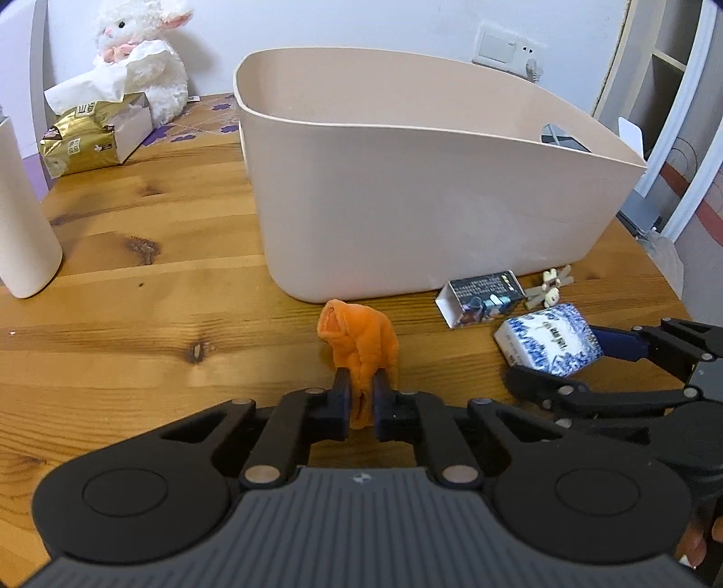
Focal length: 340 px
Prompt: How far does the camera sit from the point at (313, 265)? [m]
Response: 0.170m

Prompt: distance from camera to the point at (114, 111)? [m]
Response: 0.273m

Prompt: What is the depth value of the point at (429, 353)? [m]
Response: 0.194m

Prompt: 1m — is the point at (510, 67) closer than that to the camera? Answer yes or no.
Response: yes

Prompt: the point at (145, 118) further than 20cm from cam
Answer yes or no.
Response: yes

